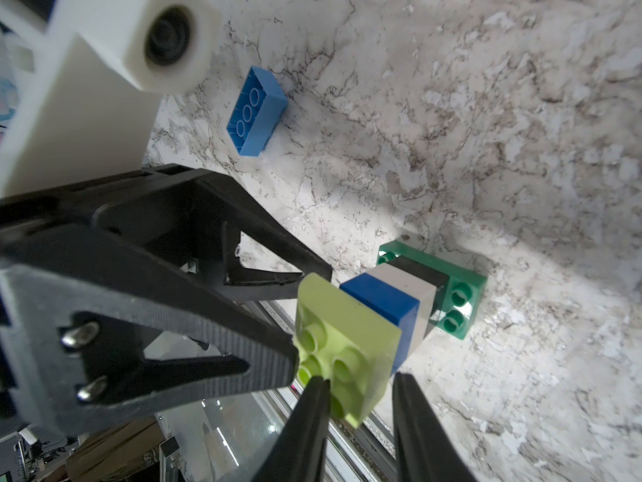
Query: Say how the jaws should travel, in their own frame, to arrive at the green brick at (x=346, y=340). I need it in inches.
Result: Left 0.1 in / up 0.7 in / forward 0.2 in
